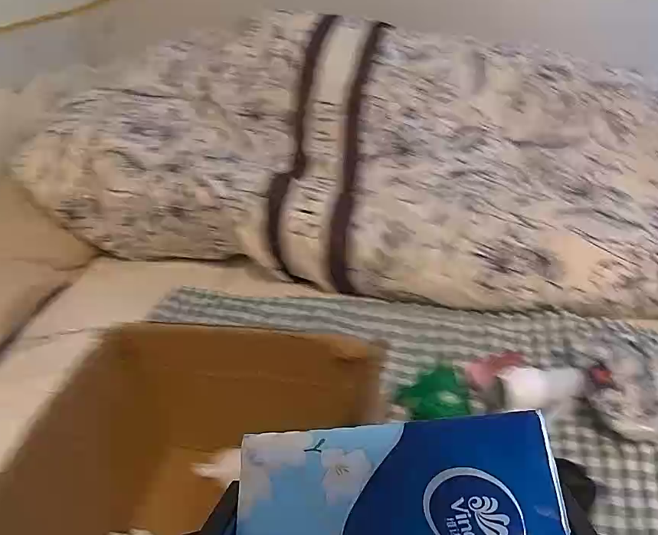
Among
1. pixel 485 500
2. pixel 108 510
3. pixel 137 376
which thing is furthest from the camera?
pixel 137 376

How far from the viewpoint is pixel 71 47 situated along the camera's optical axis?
1308 mm

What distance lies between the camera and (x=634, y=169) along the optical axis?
0.63 meters

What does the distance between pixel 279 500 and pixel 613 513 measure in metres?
0.35

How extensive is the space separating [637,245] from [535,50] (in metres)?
0.49

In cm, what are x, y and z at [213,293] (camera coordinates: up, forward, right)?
(-3.1, 63.8, -15.9)

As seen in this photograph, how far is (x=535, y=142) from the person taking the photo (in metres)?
0.71

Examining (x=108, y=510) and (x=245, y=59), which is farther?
(x=245, y=59)

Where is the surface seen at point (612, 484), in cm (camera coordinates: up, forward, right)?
(-17.7, 31.6, 24.0)

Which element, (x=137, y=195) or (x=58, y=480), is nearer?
(x=58, y=480)

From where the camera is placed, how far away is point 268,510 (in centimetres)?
8.9

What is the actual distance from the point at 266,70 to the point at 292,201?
1.165 ft

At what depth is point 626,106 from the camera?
0.67 meters

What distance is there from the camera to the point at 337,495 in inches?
3.48

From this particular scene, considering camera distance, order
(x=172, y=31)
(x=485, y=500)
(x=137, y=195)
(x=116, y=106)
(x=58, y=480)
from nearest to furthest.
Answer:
(x=485, y=500) < (x=58, y=480) < (x=137, y=195) < (x=116, y=106) < (x=172, y=31)

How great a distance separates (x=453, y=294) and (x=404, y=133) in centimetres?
33.8

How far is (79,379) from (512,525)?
320 mm

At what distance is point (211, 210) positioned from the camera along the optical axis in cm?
63.8

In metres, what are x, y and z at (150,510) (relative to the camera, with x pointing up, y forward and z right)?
(-0.200, 0.352, -0.164)

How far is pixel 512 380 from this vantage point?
388 millimetres

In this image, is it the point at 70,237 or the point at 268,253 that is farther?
the point at 70,237

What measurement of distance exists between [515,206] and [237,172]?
0.38 meters

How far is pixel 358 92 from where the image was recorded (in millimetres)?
780
